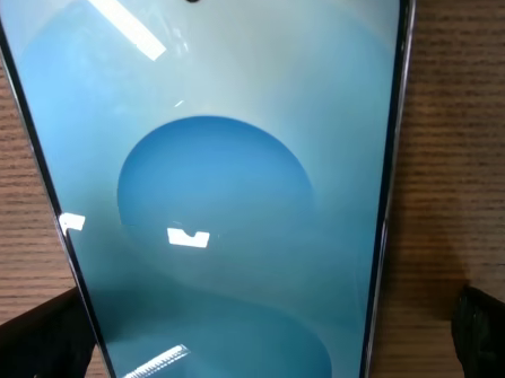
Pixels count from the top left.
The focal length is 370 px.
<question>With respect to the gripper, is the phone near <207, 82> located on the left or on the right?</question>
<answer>Left, no doubt.</answer>
